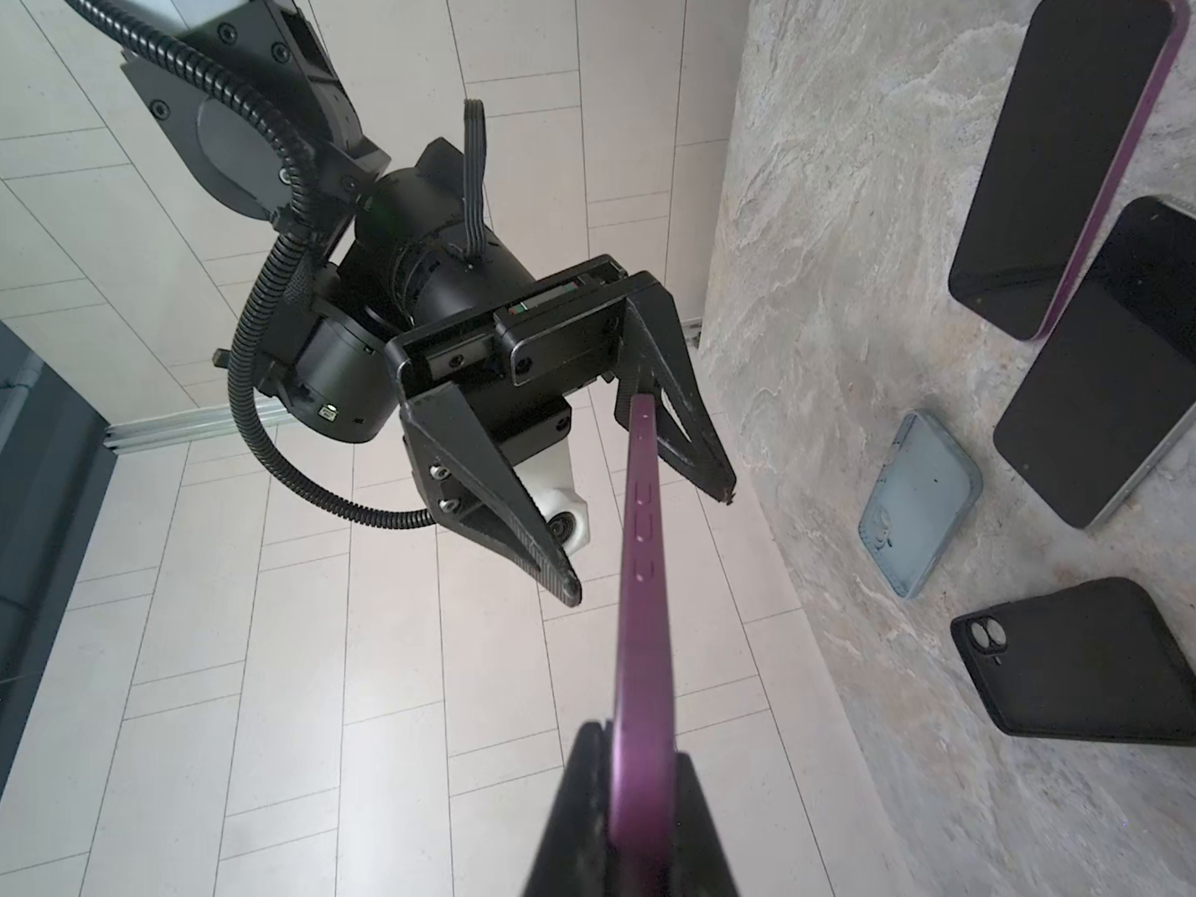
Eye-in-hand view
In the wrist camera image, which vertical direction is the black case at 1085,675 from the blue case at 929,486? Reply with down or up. down
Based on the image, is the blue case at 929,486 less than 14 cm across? yep
